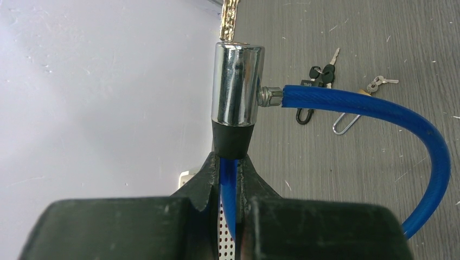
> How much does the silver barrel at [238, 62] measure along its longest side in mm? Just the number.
39
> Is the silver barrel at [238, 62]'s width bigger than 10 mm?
Yes
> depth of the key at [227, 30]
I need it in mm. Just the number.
115
